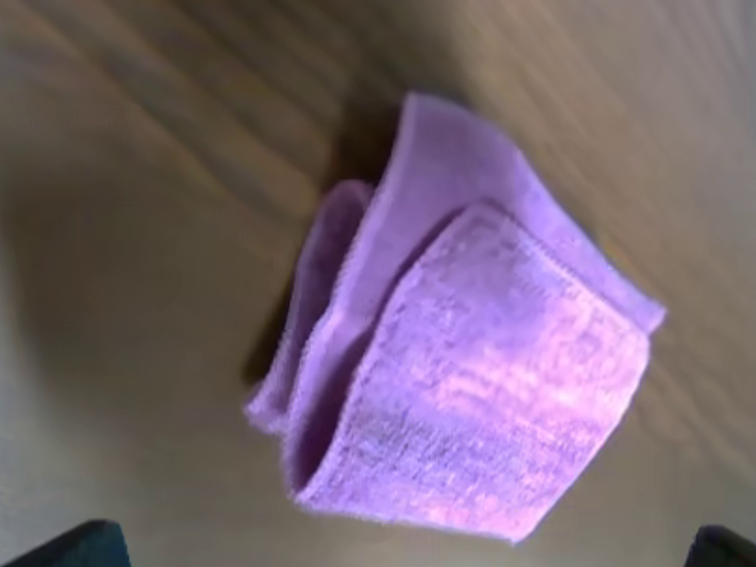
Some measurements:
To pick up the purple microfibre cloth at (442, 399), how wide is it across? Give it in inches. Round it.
5 inches
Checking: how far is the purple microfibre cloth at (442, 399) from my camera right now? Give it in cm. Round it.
19 centimetres
